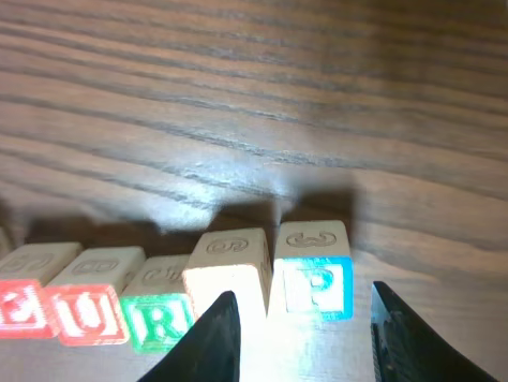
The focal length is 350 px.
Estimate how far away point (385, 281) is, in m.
0.171
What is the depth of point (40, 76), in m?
0.140
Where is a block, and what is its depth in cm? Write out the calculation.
Pixel: (5, 291)
Opposite edges: (23, 246), (23, 338)
Size in pixels = 338 - 246 = 92 px
Real size ≈ 4.1 cm
Depth = focal length × real size / size in pixels = 350 × 4.1 / 92 = 15.6 cm
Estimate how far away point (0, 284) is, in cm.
14.2
